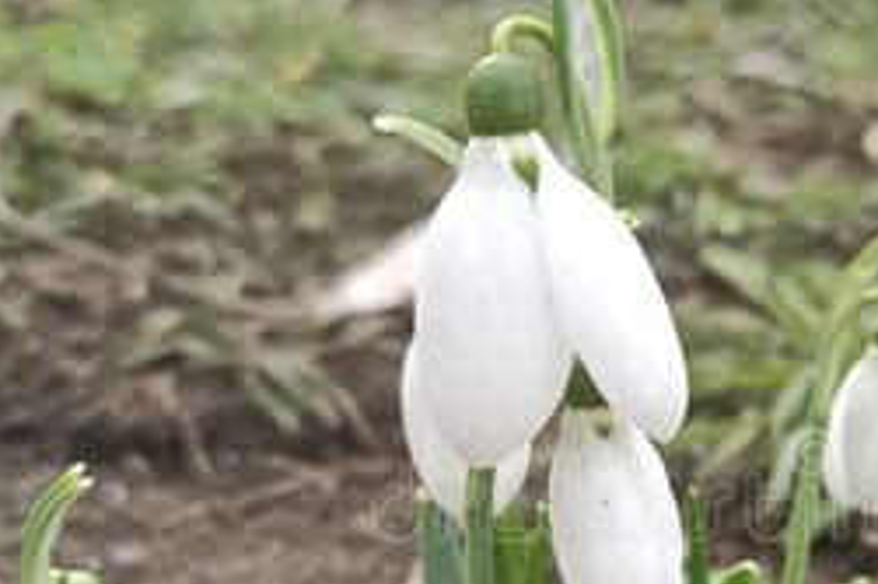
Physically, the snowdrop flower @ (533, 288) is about 27 mm in length.
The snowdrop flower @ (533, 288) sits 240 mm from the camera.
